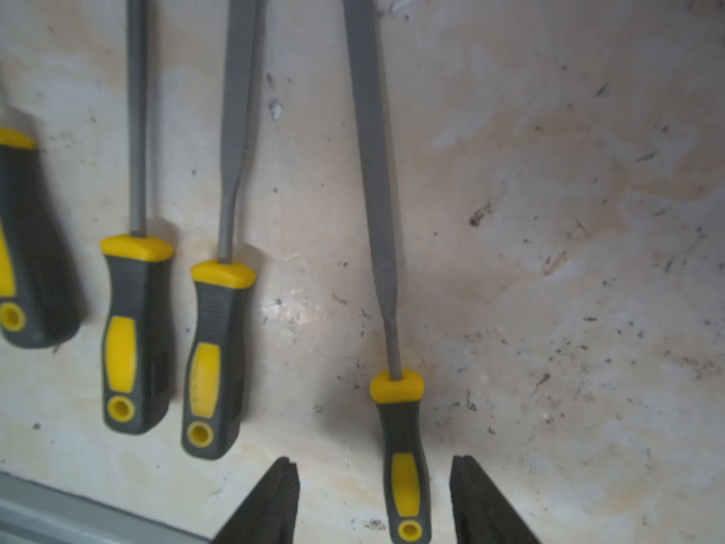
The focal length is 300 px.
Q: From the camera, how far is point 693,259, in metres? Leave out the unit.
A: 0.083
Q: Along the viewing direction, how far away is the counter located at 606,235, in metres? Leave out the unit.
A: 0.084
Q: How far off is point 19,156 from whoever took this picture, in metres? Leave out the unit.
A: 0.091
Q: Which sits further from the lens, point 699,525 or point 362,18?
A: point 699,525
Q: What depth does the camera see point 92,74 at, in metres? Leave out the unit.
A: 0.092
